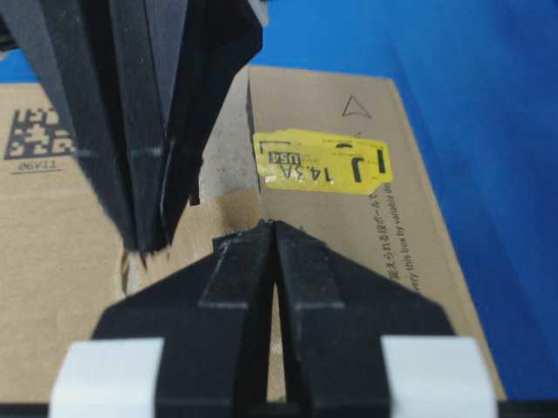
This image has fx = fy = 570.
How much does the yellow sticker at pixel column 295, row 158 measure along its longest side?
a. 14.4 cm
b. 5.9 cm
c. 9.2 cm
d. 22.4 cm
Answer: b
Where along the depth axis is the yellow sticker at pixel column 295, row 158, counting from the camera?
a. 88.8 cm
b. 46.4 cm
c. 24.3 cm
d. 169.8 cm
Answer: c
